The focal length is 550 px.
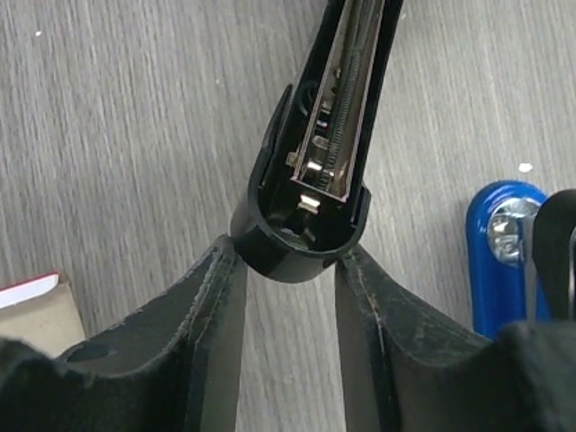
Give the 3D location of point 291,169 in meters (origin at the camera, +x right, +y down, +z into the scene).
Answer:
(0.001, -0.012, 0.136)

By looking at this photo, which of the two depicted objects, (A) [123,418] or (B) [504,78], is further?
(B) [504,78]

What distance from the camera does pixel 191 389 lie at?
0.07 metres

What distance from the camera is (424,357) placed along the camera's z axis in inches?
2.69

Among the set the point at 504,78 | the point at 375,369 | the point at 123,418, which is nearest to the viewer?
the point at 123,418

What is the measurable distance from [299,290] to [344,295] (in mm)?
101

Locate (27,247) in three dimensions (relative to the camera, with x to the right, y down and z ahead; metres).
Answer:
(-0.098, 0.011, 0.206)

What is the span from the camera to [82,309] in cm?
20.8

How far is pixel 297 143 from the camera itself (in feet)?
0.46

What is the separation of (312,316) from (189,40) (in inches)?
4.69

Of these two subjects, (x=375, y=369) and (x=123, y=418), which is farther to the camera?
(x=375, y=369)

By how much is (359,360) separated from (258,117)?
138 millimetres

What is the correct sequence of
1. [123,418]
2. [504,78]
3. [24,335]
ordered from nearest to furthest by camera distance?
1. [123,418]
2. [24,335]
3. [504,78]

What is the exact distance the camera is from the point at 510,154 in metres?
0.23

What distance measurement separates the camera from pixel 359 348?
0.310 ft

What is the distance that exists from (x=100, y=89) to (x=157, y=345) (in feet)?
0.51

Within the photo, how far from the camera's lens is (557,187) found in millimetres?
229

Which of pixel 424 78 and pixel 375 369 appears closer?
pixel 375 369

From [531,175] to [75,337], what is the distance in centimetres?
19.4

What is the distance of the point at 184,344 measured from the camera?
79 millimetres

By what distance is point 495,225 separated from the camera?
8.51 inches

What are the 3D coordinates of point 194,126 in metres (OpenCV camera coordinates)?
(-0.036, -0.035, 0.212)

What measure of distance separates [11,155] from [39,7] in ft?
0.19
